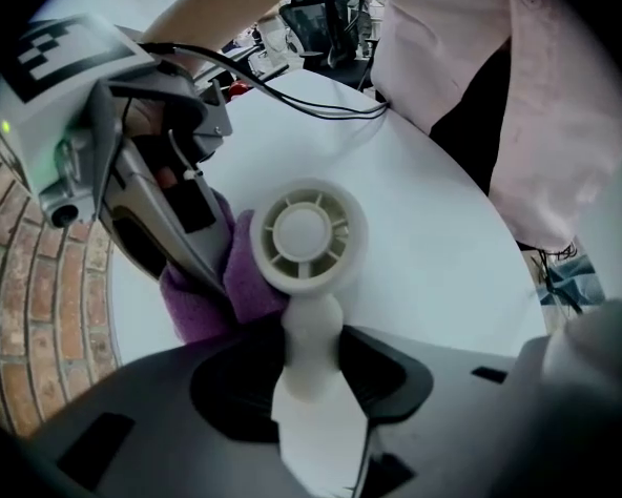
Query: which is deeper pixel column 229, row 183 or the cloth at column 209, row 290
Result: Pixel column 229, row 183.
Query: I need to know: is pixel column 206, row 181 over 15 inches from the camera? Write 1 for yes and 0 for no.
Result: 0
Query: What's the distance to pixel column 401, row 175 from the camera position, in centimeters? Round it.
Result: Roughly 14 centimeters.
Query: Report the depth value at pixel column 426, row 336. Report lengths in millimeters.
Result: Roughly 99 millimeters.
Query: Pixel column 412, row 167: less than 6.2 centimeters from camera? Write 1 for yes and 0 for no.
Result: 0
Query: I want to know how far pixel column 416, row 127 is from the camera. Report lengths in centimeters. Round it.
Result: Roughly 15 centimeters.
